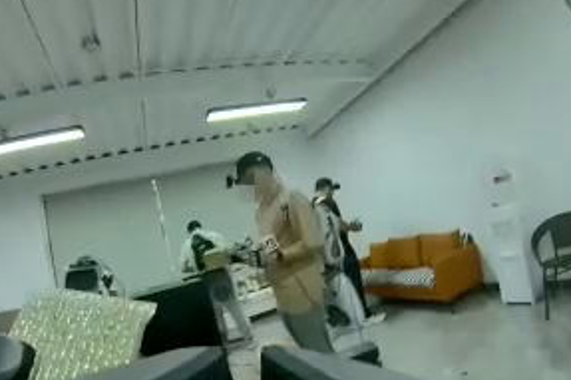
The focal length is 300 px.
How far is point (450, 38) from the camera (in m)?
2.55
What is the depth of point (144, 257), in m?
4.51
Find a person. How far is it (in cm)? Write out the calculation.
Location: (285, 235)
Opposite edges: (257, 261), (322, 243)
Span in pixels = √((322 - 257)² + (261 - 243)²) = 67 px
Real span ≈ 35.4 cm
Depth = focal length × real span / span in pixels = 300 × 35.4 / 67 = 158.5 cm
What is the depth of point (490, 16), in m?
2.09
